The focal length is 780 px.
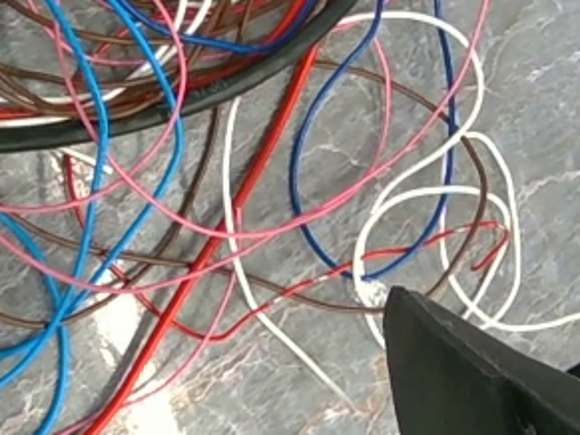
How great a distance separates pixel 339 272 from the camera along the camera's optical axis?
0.234m

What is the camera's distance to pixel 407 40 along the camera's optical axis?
25.6 cm

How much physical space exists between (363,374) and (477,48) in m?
0.115

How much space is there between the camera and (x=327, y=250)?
0.813 feet

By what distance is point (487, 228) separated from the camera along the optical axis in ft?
0.924

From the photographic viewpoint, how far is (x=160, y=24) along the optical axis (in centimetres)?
19.2

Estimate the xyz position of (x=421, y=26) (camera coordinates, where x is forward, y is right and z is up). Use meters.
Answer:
(0.258, 0.041, 0.061)

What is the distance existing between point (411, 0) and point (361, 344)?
11.1 centimetres

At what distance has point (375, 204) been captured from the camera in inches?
9.64

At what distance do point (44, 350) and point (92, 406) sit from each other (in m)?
0.022

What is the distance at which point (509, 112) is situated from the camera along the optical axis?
0.926 ft

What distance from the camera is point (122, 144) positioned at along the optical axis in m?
0.208

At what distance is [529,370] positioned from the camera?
10.9 centimetres

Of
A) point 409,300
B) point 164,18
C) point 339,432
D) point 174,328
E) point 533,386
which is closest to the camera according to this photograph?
point 533,386

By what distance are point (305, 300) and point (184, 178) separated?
54mm

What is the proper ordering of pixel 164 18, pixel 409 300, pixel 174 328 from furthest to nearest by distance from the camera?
pixel 174 328 → pixel 164 18 → pixel 409 300

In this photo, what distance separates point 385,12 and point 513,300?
4.34 inches

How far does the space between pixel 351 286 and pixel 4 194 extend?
0.113m

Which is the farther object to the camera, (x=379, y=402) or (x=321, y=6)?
(x=379, y=402)

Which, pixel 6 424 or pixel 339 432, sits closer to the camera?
pixel 6 424

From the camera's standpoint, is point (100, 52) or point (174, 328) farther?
point (174, 328)

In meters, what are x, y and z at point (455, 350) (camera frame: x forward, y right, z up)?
(0.116, 0.023, -0.019)

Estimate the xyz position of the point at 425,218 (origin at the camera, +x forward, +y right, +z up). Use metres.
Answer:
(0.265, 0.044, 0.000)
